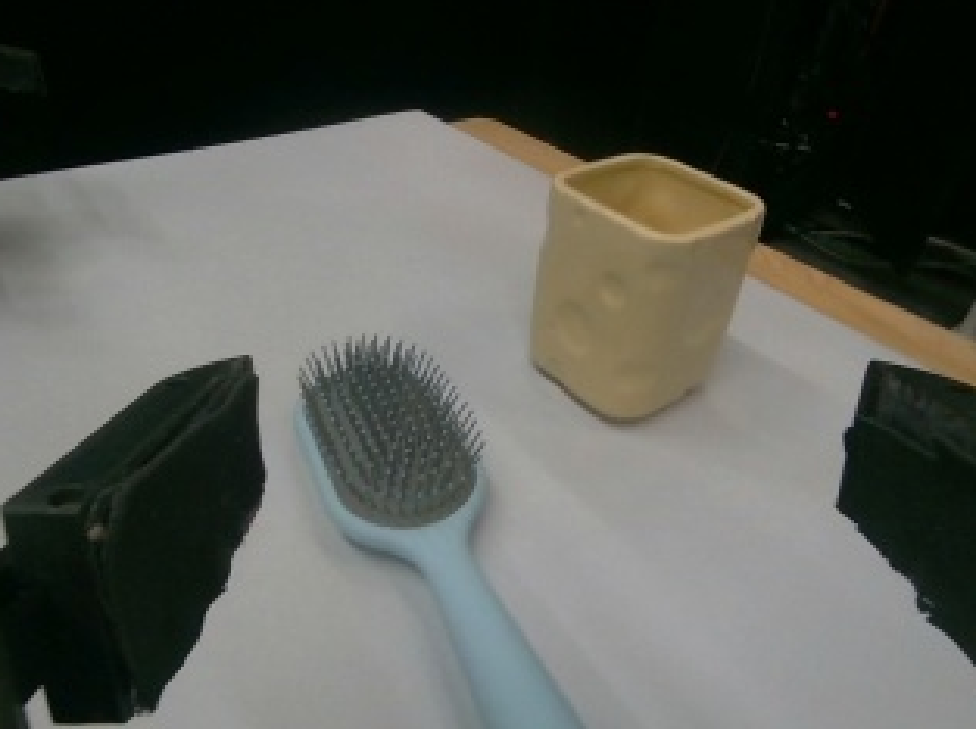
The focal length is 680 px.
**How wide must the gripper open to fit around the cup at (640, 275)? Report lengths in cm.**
9.9

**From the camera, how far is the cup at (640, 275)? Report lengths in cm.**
29.8

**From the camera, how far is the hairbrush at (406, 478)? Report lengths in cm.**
27.9

